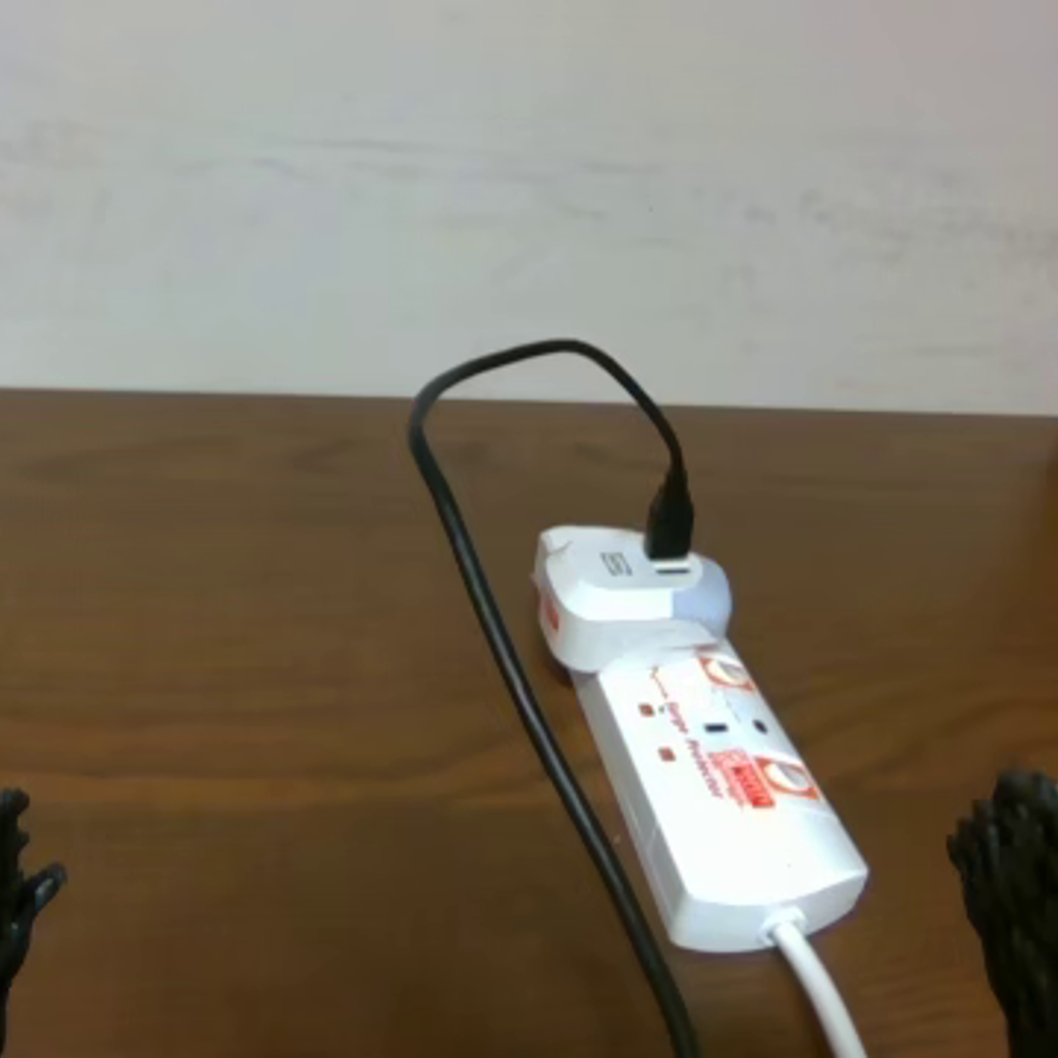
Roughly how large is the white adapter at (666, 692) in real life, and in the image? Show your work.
Actual span ≈ 15.8 cm
Opposite edges: (585, 526), (783, 930)
Apparent span = sqrt((783 - 585)^2 + (930 - 526)^2) = 450 px
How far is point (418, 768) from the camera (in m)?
0.336
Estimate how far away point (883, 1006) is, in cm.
27.1
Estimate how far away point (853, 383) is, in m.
0.681
